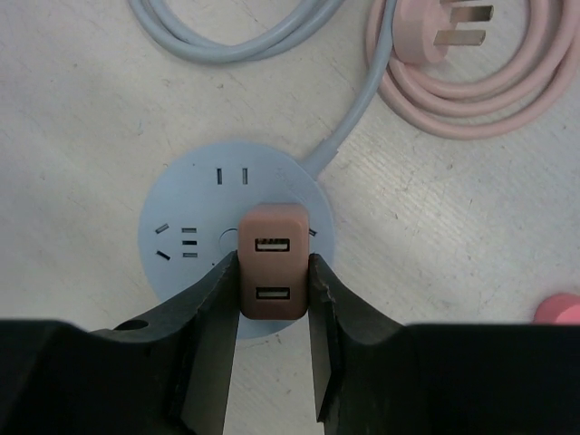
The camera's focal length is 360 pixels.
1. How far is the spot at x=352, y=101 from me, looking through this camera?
around 191 mm
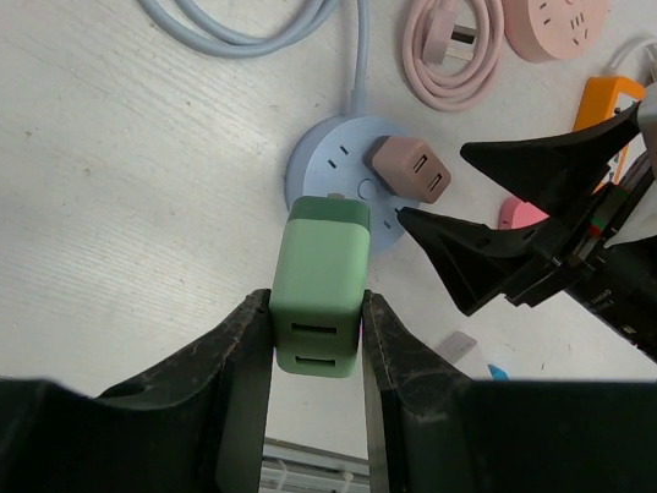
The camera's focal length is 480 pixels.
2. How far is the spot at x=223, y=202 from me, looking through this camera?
around 325 mm
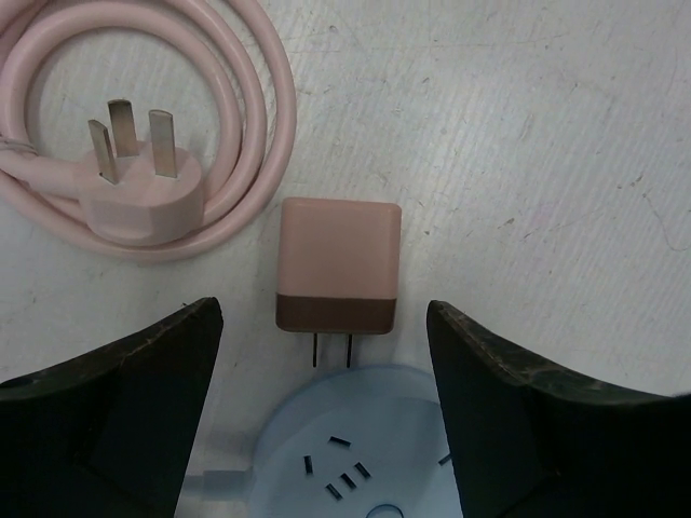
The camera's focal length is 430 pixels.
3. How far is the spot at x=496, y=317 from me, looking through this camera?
around 178 mm
